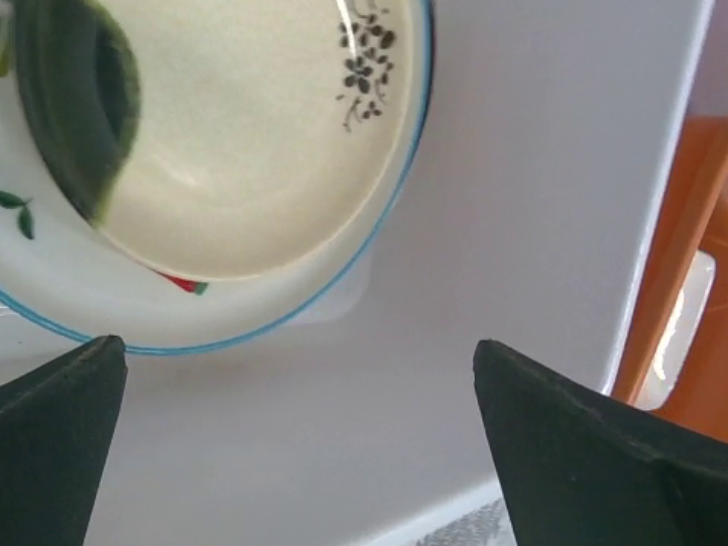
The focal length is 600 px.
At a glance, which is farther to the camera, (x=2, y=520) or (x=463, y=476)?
(x=463, y=476)

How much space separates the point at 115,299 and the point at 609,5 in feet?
0.783

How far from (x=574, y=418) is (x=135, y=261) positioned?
0.158 m

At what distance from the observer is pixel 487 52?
1.003 feet

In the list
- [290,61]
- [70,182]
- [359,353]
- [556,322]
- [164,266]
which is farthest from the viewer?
[359,353]

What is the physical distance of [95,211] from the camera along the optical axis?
0.601ft

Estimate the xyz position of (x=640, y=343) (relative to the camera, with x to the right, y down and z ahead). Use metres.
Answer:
(0.139, 0.036, 0.316)

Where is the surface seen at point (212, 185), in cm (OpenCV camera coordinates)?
(-5.6, -3.3, 21.8)

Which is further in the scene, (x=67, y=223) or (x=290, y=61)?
(x=290, y=61)

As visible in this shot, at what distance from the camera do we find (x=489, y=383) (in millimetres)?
142

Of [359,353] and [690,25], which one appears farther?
[359,353]

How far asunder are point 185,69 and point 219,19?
2.2 centimetres

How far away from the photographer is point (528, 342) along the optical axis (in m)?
0.305

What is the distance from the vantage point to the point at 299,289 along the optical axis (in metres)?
0.251

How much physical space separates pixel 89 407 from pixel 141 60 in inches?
4.74

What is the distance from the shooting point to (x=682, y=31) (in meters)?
0.255

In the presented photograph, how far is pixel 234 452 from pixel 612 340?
0.580 ft

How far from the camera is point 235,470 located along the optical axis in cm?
20.2

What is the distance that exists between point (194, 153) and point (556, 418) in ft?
0.511

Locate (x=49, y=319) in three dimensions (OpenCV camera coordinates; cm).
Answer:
(-9.7, 1.4, 17.6)

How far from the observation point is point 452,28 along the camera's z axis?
0.316 m

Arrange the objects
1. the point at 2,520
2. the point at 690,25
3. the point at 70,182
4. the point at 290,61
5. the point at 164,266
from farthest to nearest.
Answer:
the point at 690,25 > the point at 290,61 > the point at 164,266 > the point at 70,182 > the point at 2,520

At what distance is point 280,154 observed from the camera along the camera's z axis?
0.234m
